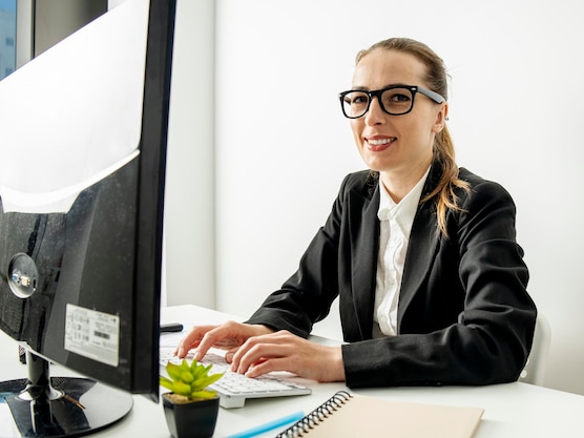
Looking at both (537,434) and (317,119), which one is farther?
(317,119)

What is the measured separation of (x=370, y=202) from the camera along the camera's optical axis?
1536 millimetres

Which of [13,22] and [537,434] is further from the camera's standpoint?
[13,22]

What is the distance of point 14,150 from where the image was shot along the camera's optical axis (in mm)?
826

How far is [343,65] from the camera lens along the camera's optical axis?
2.19 m

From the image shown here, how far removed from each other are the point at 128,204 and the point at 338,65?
1.77 metres

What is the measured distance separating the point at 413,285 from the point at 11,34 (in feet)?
6.57

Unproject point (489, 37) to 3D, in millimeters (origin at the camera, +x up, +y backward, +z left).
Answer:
(516, -1759, -563)

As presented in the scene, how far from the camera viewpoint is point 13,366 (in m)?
1.03

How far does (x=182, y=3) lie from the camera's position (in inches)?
106

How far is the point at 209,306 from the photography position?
288 centimetres

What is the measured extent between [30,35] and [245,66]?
2.82 ft

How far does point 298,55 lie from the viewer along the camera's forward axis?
2371mm

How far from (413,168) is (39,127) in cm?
95

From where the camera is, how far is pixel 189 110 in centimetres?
274

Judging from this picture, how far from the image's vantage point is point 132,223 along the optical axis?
546 mm

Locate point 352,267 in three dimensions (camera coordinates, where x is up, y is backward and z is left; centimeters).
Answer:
(-12, -149, -15)

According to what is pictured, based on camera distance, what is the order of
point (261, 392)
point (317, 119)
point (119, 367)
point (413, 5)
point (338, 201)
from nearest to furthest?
point (119, 367), point (261, 392), point (338, 201), point (413, 5), point (317, 119)

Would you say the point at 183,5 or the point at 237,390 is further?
the point at 183,5

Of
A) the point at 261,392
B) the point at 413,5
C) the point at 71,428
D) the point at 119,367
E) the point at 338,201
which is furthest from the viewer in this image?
the point at 413,5

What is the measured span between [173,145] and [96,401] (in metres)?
2.00

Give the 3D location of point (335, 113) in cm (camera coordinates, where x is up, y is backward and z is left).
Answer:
(38, -223, -16)

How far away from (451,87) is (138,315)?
1525 millimetres
